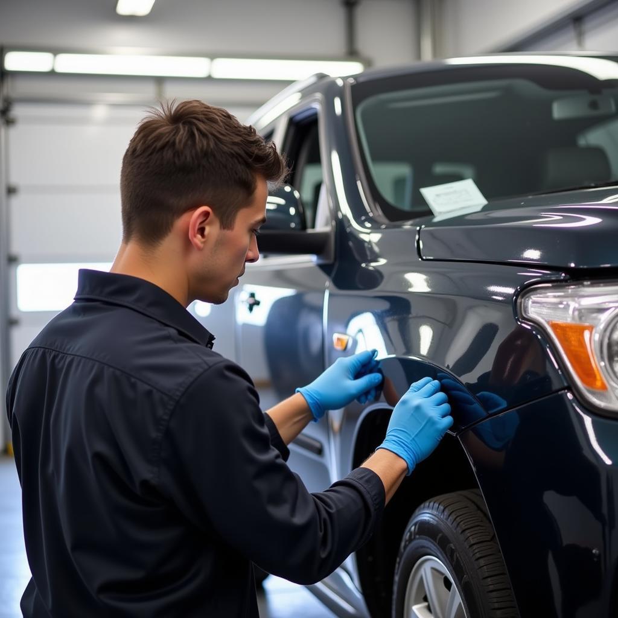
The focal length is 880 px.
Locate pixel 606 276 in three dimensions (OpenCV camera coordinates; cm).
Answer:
(45, -5, 133)

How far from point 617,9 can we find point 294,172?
3482 mm

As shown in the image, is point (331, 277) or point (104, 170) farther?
point (104, 170)

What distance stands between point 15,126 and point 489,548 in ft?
21.9

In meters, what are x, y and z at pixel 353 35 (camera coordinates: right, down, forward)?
(0.41, -2.53, 8.13)

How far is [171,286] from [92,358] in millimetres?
174

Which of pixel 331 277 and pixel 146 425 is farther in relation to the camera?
pixel 331 277

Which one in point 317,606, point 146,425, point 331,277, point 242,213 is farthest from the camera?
point 317,606

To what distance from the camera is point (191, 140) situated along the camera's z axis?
130 cm

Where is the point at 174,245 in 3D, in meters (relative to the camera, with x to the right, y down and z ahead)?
(-0.20, -0.09, 1.32)

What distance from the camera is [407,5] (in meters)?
8.35

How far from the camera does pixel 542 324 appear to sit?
4.37 feet

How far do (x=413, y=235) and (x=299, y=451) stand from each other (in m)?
0.93

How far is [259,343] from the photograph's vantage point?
106 inches

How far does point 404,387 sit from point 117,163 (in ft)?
20.7

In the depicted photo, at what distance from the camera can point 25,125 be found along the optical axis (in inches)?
288

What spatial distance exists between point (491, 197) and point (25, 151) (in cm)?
577

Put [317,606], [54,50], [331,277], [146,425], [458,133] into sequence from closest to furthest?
[146,425], [331,277], [458,133], [317,606], [54,50]

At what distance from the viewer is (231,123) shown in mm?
1362

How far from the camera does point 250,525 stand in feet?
3.84

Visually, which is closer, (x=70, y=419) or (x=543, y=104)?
(x=70, y=419)

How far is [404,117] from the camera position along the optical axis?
255cm

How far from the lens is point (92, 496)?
3.92 feet
